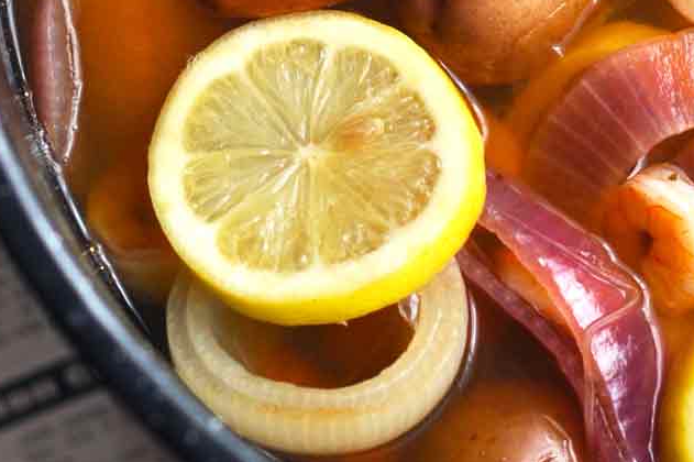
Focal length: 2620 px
> distance the red onion piece at (602,359) and the white onion slice at (309,405)
Use millimeters. Just the number.
54
> camera to the lemon slice at (316,168) distance pls
Use millimeters. Just the number.
473
> Work out how long the white onion slice at (309,405) is. Use millimeters. Just the number.
50
> Before I pick it up, is the lemon slice at (316,168) wider than 100mm? Reply YES or NO.
NO.
> What's the distance to the white onion slice at (309,405) from the camera position? Use millimeters. Just the number.
479
